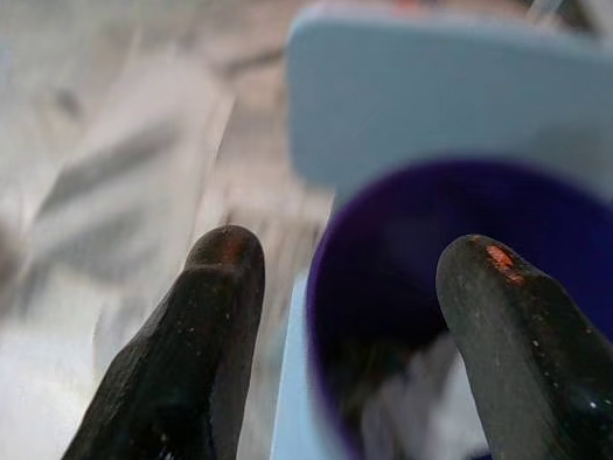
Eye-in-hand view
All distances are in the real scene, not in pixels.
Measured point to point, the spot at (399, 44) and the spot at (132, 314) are 70.3 centimeters apart.
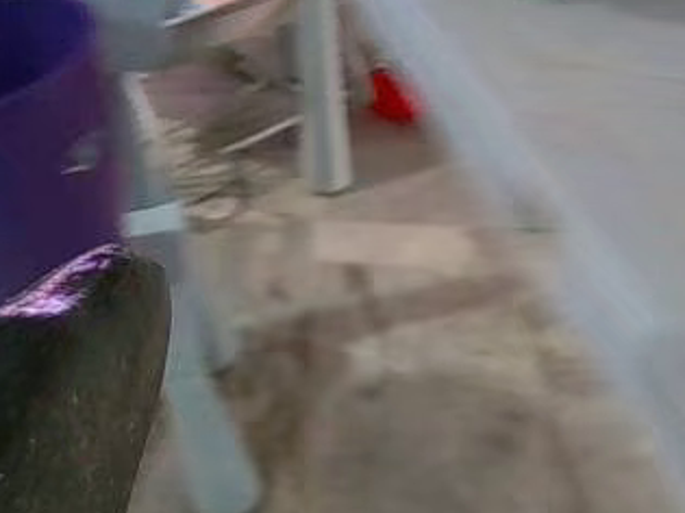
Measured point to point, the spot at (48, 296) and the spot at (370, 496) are 103.2 centimeters apart.
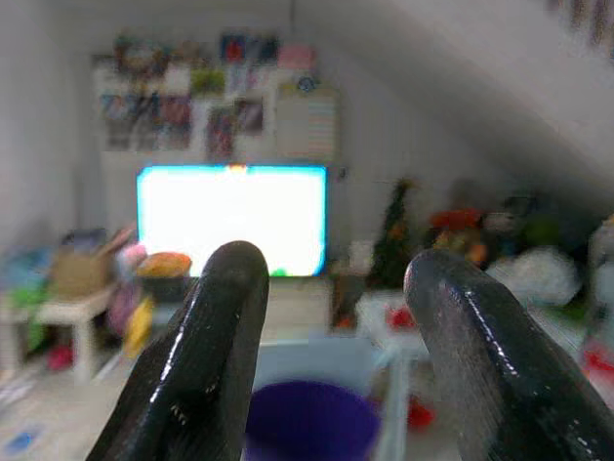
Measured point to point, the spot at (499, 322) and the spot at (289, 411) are 90.4 centimeters apart.
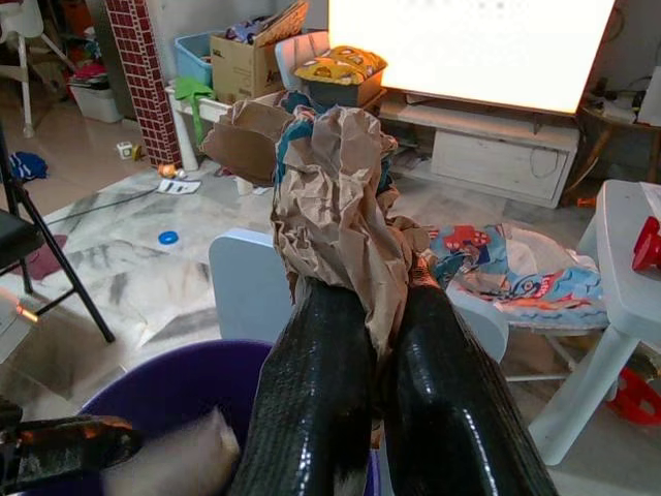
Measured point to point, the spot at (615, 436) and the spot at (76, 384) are 130.2 centimeters apart.
